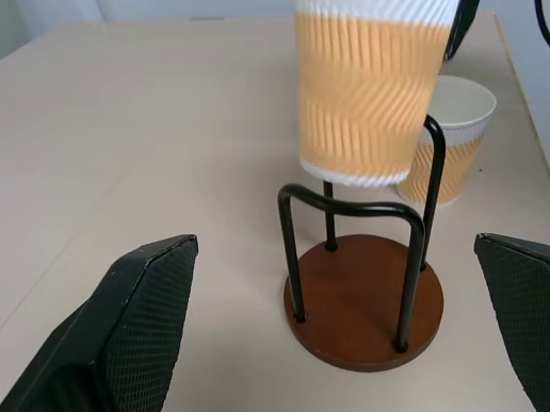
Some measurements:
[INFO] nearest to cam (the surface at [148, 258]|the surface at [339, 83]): the surface at [148, 258]
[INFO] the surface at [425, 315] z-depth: 9.9 inches
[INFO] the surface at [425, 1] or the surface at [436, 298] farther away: the surface at [436, 298]
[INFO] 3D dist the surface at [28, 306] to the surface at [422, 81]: 12.1 inches
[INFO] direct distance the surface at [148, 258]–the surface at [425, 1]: 5.5 inches
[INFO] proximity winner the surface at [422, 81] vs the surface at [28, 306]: the surface at [422, 81]
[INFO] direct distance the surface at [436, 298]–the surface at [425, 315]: 0.6 inches
